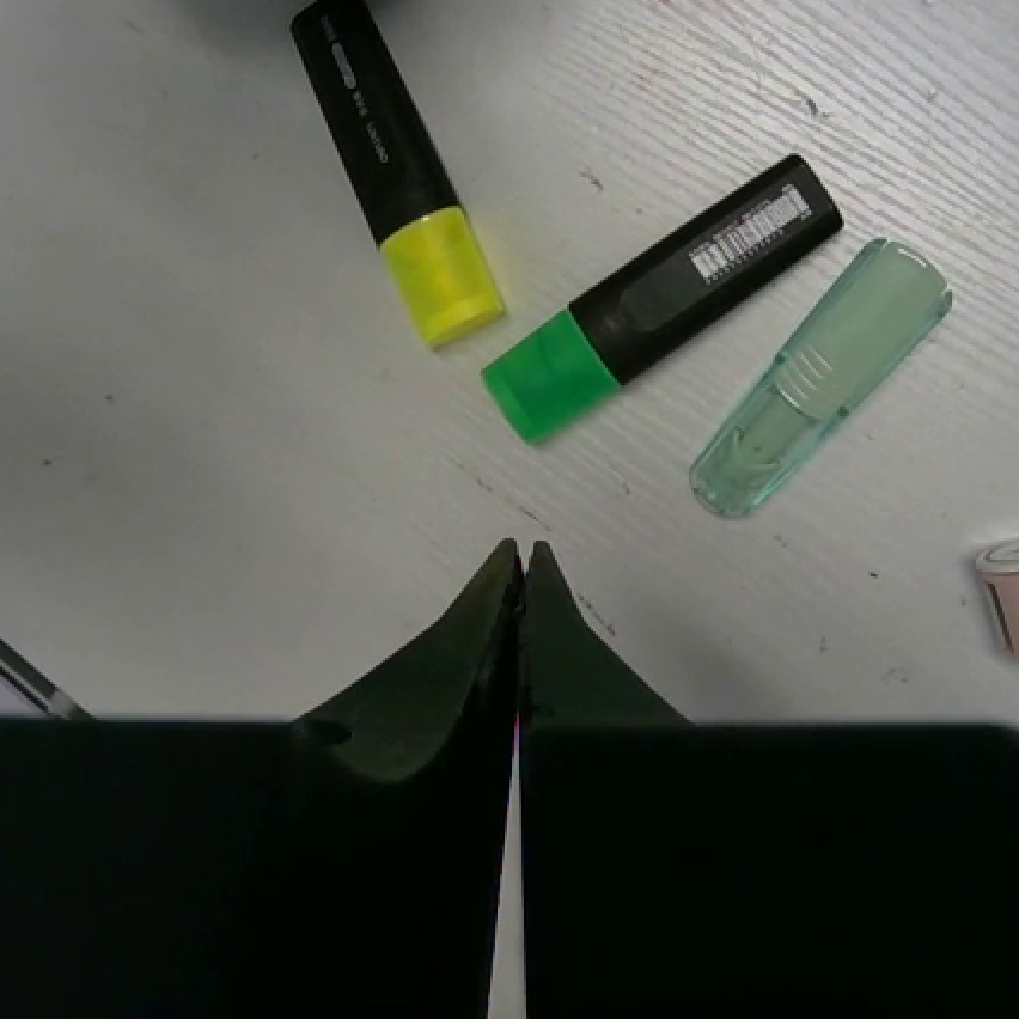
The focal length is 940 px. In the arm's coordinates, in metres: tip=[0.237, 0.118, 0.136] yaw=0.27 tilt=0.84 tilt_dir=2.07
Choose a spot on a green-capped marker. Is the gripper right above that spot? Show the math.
Green-capped marker: at (663, 307)
Going straight down, the gripper lands at: (649, 486)
Error right in the picture ~ 0.005 m
Error up in the picture ~ 0.049 m
Picture right, in the arm's axes = (cos(yaw), sin(yaw)) = (cos(0.27), sin(0.27)) = (0.964, 0.267)
Picture up, in the arm's axes = (-sin(yaw), cos(yaw)) = (-0.267, 0.964)
Move = error right * picture right + error up * picture up = 0.005 * (0.964, 0.267) + 0.049 * (-0.267, 0.964) = (-0.008, 0.049) m
Target = tip + move = (0.237, 0.118) + (-0.008, 0.049) = (0.229, 0.167) m
Length of the move = sqrt((-0.008)**2 + 0.049**2) = 0.050 m
Lined up (within 0.02 m)? 0.050 >= 0.02, so no
